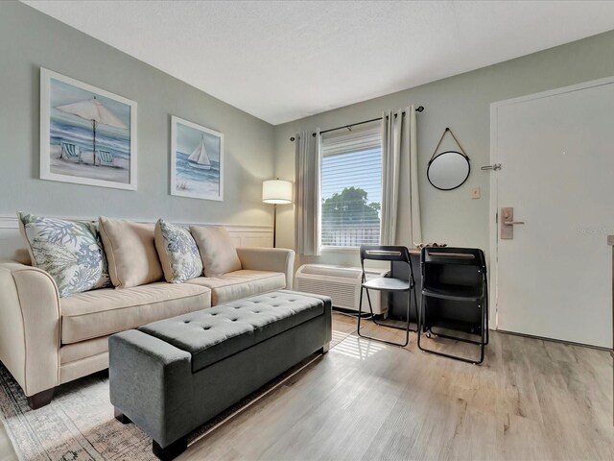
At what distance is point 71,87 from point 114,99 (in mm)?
286

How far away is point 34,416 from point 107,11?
247cm

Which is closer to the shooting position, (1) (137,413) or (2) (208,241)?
(1) (137,413)

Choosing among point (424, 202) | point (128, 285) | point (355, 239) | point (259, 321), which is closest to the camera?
point (259, 321)

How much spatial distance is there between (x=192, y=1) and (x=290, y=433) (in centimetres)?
258

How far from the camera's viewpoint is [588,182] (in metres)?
2.14

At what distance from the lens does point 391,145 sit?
2.99 meters

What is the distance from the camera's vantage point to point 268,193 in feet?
11.6

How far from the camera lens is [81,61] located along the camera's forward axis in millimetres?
2143

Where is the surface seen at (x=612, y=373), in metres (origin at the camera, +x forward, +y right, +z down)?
(0.54, 0.60, 0.28)

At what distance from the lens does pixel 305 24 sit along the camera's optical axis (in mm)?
2049

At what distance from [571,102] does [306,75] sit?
88.0 inches

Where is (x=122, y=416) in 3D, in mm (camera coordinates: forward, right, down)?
(1230, -821, 826)

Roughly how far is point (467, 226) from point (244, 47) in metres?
2.54

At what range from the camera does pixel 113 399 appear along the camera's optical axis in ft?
3.96

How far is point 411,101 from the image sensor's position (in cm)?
294

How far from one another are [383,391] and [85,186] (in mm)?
2573

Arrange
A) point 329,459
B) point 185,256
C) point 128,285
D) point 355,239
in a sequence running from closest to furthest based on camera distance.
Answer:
point 329,459
point 128,285
point 185,256
point 355,239

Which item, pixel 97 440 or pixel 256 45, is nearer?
pixel 97 440

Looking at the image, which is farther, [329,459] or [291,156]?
[291,156]

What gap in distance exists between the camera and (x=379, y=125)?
10.3 feet

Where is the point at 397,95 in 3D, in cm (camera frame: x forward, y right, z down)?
(303, 99, -147)

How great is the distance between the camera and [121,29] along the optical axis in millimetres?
2105
